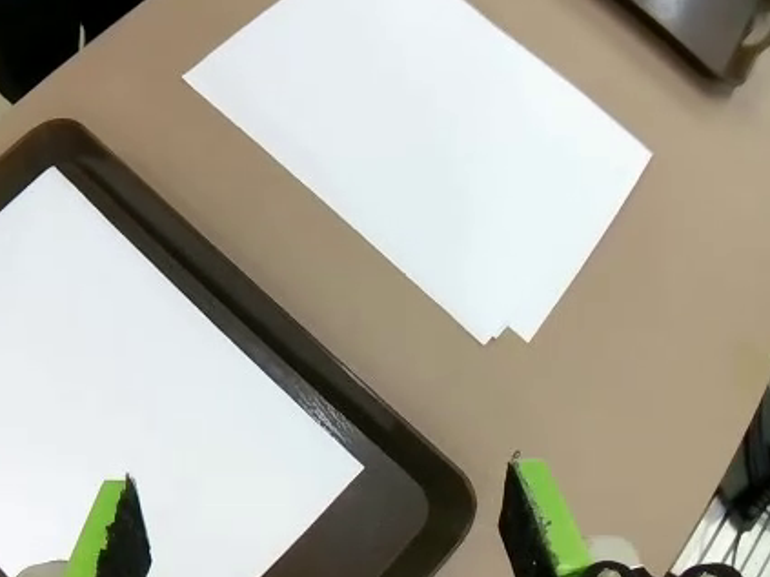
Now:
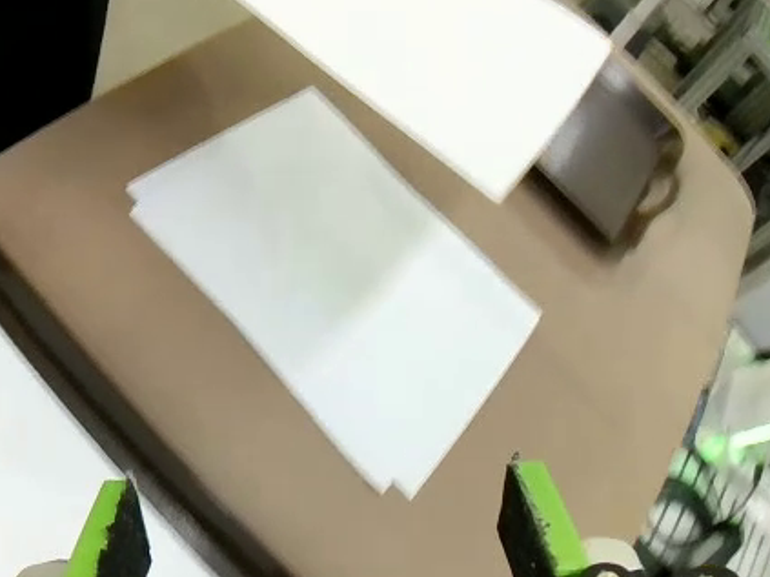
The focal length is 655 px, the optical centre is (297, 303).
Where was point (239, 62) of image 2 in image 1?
out of view
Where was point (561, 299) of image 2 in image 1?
[671, 139]
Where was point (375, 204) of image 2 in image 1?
[467, 50]
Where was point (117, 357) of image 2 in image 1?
[216, 223]
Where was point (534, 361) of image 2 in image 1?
[648, 200]
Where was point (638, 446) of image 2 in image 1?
[762, 291]
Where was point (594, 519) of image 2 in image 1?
[720, 367]
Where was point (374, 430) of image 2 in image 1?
[483, 276]
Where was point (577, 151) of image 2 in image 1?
out of view
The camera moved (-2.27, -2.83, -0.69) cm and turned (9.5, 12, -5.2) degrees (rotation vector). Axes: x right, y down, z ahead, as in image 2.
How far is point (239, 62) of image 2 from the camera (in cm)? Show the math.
Same point in image 1: out of view, so can't triangulate
Depth ≈ 58.0 cm
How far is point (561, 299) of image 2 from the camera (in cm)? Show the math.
Same point in image 1: (671, 139)
Lens distortion: too large to triangulate
Depth ≈ 58.9 cm
